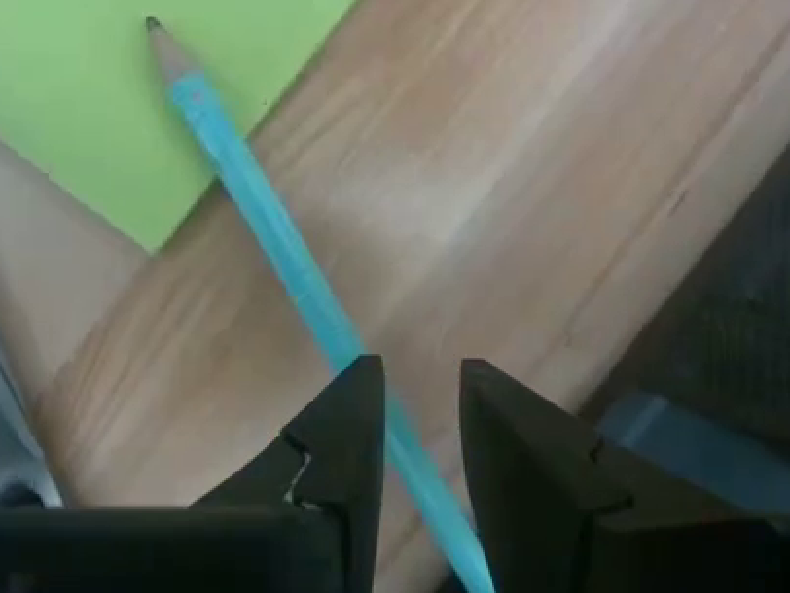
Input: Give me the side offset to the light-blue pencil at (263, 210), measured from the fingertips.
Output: 3 centimeters left
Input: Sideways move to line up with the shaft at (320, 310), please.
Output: 2 centimeters left
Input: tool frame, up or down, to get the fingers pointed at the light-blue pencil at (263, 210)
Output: up
